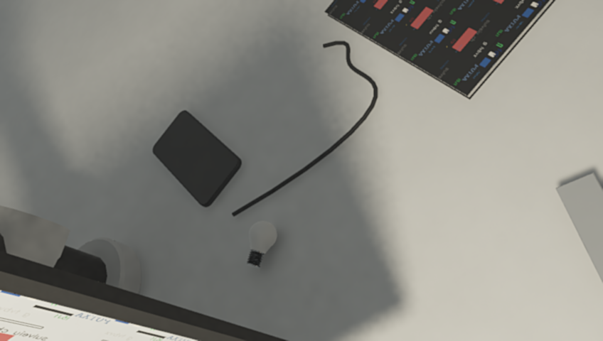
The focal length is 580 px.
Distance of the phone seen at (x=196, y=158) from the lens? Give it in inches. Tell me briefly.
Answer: 30.7 inches, roughly.
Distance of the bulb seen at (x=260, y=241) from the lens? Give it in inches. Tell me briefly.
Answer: 25.3 inches, roughly.
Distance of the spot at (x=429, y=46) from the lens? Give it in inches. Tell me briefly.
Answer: 25.5 inches, roughly.
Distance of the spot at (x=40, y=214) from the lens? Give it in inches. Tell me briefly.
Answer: 36.8 inches, roughly.
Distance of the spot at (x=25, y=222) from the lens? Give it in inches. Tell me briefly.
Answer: 25.2 inches, roughly.
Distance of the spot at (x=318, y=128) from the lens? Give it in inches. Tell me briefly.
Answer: 27.5 inches, roughly.
